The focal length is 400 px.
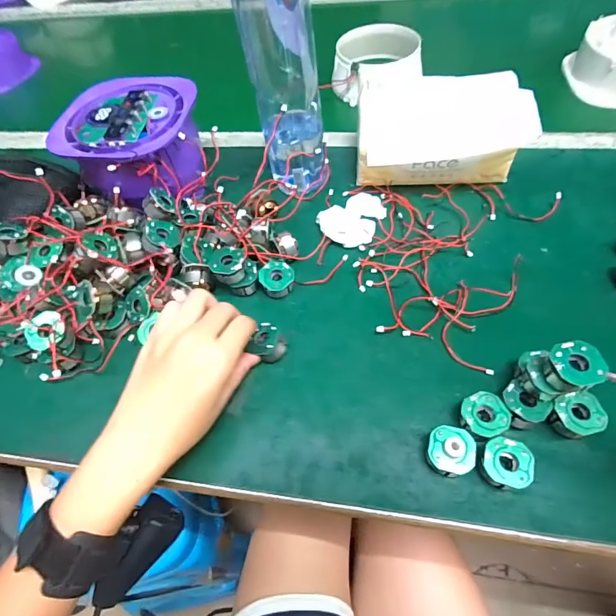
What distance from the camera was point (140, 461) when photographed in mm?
249

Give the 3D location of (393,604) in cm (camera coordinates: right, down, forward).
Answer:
(9.3, 32.0, 43.0)

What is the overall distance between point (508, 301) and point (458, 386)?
0.323 feet

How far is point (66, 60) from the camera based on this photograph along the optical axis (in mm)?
919

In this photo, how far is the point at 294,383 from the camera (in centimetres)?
33.1

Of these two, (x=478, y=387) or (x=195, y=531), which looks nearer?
(x=478, y=387)

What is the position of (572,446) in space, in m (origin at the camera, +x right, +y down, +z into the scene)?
(0.190, 0.099, 0.285)

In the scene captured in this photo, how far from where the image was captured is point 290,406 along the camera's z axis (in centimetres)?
32.2

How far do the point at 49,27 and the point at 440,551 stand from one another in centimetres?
127.1

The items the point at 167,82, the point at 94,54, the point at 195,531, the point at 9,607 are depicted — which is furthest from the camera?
the point at 94,54

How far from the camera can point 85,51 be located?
3.079 feet

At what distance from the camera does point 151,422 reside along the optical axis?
0.26m

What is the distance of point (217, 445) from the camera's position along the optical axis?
1.014 ft

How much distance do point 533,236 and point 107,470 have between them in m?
0.42

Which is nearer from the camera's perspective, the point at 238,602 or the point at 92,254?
the point at 92,254

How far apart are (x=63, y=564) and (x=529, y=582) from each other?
3.200 feet

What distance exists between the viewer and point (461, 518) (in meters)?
0.26

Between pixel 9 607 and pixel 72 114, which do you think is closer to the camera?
pixel 9 607

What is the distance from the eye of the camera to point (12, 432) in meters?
0.36

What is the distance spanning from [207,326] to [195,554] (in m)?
0.49

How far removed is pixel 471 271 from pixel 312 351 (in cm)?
17.1

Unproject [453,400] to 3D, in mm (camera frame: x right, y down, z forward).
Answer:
(113, 72, 310)

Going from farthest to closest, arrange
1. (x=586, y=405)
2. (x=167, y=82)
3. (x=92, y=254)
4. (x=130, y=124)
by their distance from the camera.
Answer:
(x=167, y=82) > (x=130, y=124) > (x=92, y=254) > (x=586, y=405)
